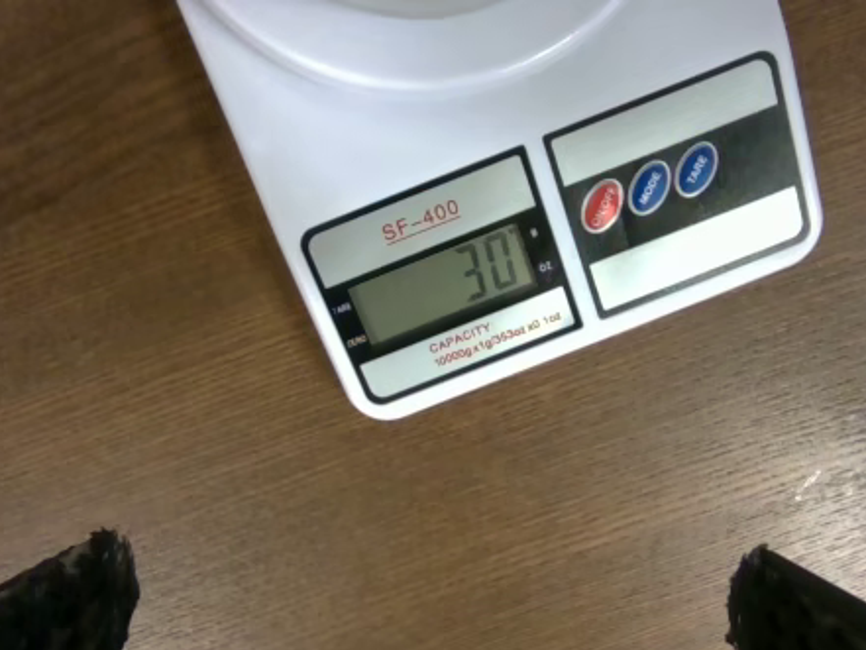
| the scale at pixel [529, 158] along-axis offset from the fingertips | 0.114 m |
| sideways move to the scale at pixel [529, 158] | right: 0.024 m |
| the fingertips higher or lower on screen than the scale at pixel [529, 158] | lower |
